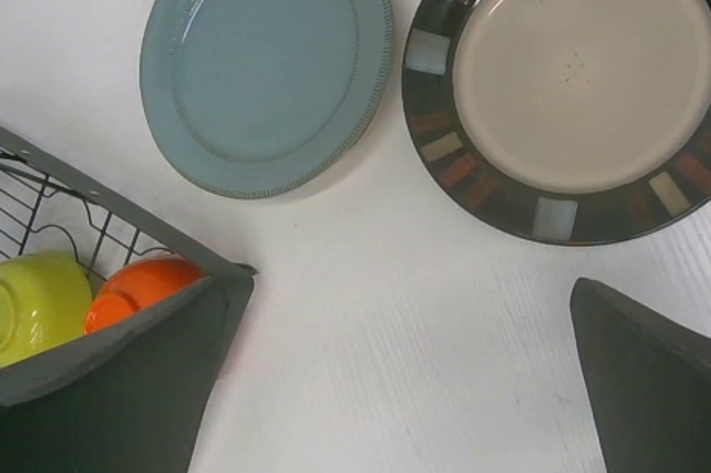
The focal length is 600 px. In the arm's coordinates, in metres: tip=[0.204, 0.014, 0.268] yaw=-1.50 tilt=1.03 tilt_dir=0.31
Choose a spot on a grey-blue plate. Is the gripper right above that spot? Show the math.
Grey-blue plate: pixel (265, 49)
Spot straight below the gripper: (547, 285)
Offset right in the picture ≈ -0.206 m
Offset up in the picture ≈ 0.183 m
Picture right, in the arm's axes = (cos(yaw), sin(yaw)) = (cos(-1.50), sin(-1.50)) = (0.071, -0.997)
Picture up, in the arm's axes = (-sin(yaw), cos(yaw)) = (0.997, 0.071)
Move = offset right * picture right + offset up * picture up = -0.206 * (0.071, -0.997) + 0.183 * (0.997, 0.071) = (0.168, 0.218) m
Target = tip + move = (0.204, 0.014) + (0.168, 0.218) = (0.372, 0.232) m
Distance to move = sqrt(0.168^2 + 0.218^2) = 0.275 m
Lined up (within 0.02 m)? 0.275 >= 0.02, so no
